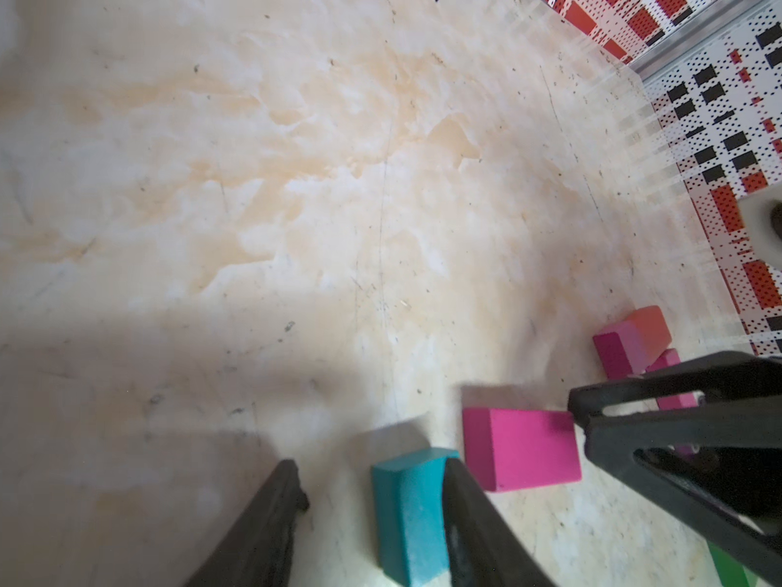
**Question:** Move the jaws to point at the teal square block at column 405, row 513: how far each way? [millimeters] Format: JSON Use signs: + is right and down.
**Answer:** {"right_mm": 12, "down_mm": 14}

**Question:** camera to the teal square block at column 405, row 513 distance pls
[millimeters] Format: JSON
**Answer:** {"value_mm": 101}

